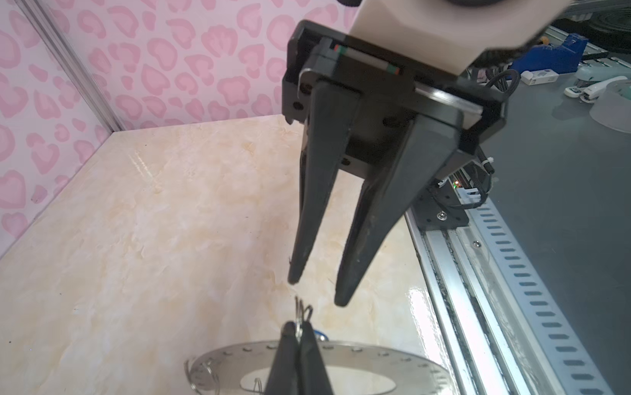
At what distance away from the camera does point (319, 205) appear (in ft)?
0.350

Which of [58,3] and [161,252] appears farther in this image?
[58,3]

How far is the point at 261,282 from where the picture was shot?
361mm

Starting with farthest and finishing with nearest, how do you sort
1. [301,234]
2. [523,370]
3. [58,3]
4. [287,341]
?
[58,3] → [523,370] → [301,234] → [287,341]

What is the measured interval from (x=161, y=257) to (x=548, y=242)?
55.9cm

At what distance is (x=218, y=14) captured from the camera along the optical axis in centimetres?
55.1

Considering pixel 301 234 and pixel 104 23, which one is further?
pixel 104 23

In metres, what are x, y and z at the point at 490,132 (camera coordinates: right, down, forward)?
(0.081, -0.029, 0.125)

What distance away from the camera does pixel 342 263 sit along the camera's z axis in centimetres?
12.2

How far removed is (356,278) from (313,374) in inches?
1.67

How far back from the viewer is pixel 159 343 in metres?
0.316

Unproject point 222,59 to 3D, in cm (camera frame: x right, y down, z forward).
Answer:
(-23.5, -32.2, 61.6)

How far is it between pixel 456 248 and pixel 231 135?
0.505m

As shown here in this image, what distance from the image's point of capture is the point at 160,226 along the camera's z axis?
0.441 m

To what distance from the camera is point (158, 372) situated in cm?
29.7

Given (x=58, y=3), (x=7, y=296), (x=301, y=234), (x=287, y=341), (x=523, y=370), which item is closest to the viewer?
(x=287, y=341)

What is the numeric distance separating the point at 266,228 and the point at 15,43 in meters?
0.647

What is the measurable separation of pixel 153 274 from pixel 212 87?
48.0 cm

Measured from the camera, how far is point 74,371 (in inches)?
11.83

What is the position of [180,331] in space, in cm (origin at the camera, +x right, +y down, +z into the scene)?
(-17.5, 16.1, 32.5)

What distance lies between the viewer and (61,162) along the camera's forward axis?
562mm

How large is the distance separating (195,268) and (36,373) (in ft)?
0.702

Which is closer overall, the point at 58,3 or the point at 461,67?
the point at 461,67
